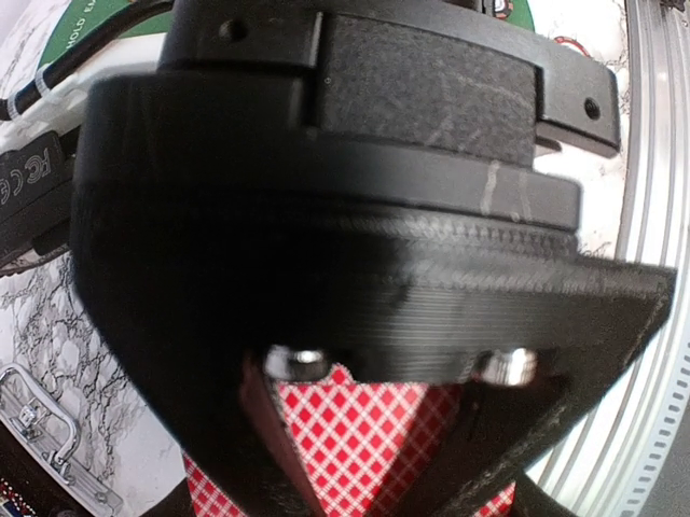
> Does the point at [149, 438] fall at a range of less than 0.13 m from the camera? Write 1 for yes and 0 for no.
0
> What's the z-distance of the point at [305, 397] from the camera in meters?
0.054
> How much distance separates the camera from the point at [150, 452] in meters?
0.214
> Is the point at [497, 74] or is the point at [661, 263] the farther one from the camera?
point at [661, 263]
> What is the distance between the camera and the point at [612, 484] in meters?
0.204
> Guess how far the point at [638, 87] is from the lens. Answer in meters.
0.228
